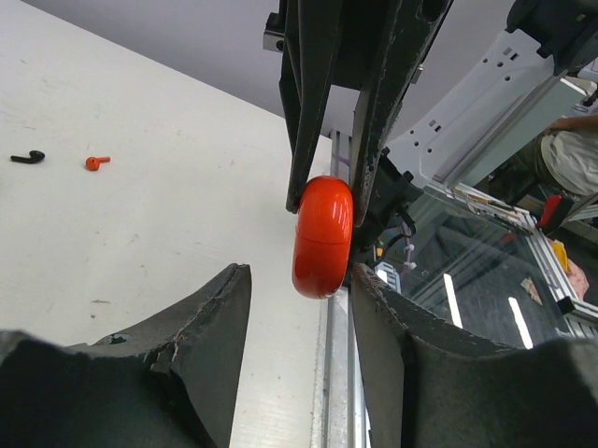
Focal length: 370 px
the spot at (313, 325) observed depth - 44cm
farther from viewpoint the spot at (473, 164) vs the spot at (403, 271) - the spot at (473, 164)
the spot at (385, 333) depth value - 9cm
the spot at (57, 356) distance from lens - 4cm
